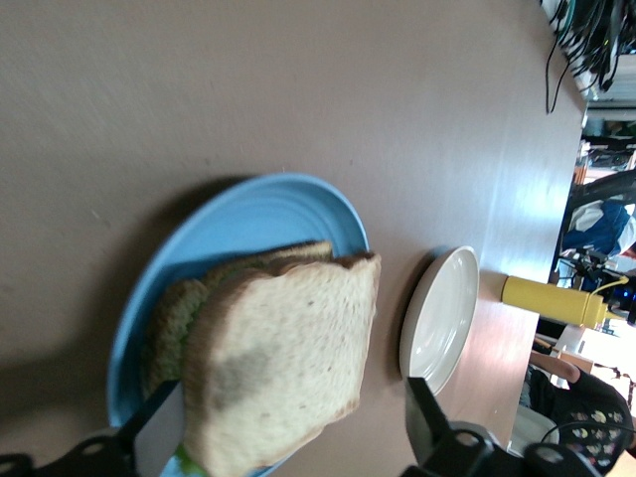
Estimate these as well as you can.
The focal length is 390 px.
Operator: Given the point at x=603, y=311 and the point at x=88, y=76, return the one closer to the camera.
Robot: the point at x=88, y=76
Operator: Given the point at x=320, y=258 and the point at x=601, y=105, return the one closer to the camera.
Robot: the point at x=320, y=258
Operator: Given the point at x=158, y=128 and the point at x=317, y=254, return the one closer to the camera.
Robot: the point at x=158, y=128
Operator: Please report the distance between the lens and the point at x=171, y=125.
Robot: about 18.8 centimeters
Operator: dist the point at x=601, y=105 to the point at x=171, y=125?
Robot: about 138.5 centimeters
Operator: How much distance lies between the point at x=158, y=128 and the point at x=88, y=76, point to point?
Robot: about 3.5 centimeters
